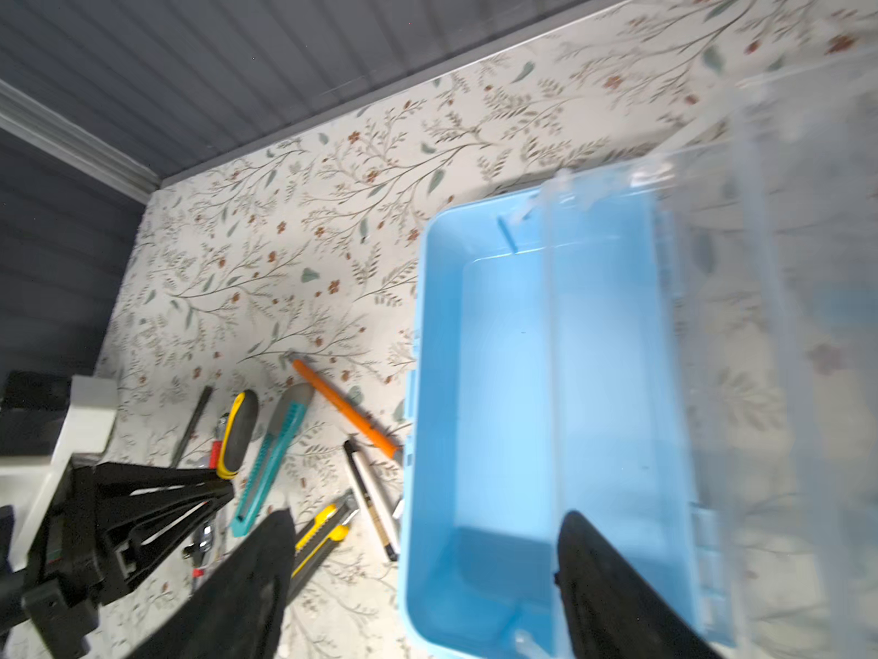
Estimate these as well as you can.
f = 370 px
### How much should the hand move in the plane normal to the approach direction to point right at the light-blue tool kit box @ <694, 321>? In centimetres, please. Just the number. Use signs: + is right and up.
[18.6, -2.5]

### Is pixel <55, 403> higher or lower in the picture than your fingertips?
higher

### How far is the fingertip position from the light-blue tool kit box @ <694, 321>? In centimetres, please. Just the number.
24.7

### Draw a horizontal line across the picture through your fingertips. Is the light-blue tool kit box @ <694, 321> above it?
yes

